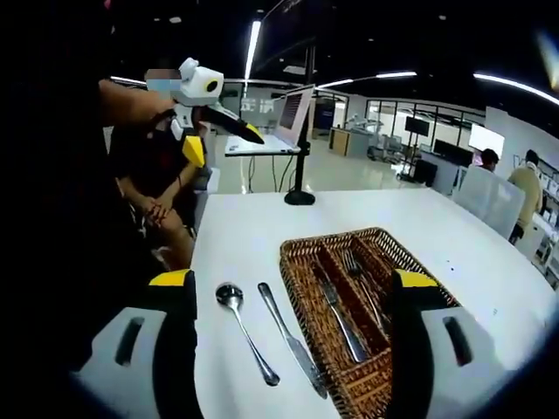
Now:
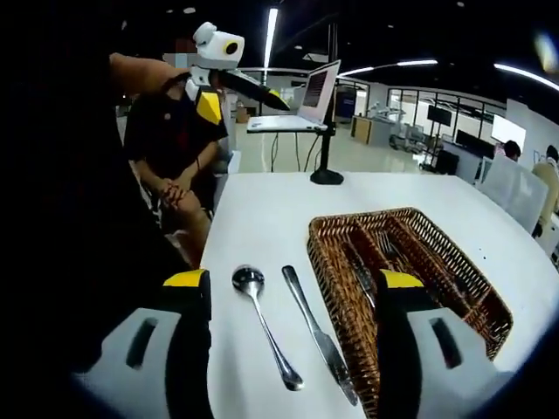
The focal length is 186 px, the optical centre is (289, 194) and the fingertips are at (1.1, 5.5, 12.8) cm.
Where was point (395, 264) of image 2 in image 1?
[359, 280]
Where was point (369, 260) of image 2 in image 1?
[335, 277]
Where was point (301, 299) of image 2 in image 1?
[275, 311]
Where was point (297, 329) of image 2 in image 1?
[273, 336]
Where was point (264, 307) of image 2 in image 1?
[244, 319]
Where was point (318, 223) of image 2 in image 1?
[288, 246]
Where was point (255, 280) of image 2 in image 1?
[235, 295]
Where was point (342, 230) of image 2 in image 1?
[311, 250]
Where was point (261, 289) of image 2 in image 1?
[241, 303]
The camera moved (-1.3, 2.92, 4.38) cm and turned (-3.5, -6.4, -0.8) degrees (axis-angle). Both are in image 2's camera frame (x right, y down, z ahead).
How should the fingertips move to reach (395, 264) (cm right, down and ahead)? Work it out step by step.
In image 1: (359, 280)
Lens distortion: too large to triangulate
Depth by eye ≈ 28.9 cm
Right of the camera ≈ 19.9 cm
Down from the camera ≈ 13.1 cm
Offset = (right, down, depth) - fingertips = (19.9, 13.1, 28.9) - (1.1, 5.5, 12.8) = (18.8, 7.6, 16.1) cm
Would the fingertips close on that exact spot? no
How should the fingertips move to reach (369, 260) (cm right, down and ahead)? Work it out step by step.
In image 1: (335, 277)
Lens distortion: too large to triangulate
Depth by eye ≈ 28.9 cm
Right of the camera ≈ 14.2 cm
Down from the camera ≈ 11.6 cm
Offset = (right, down, depth) - fingertips = (14.2, 11.6, 28.9) - (1.1, 5.5, 12.8) = (13.1, 6.1, 16.1) cm
Would the fingertips close on that exact spot? no
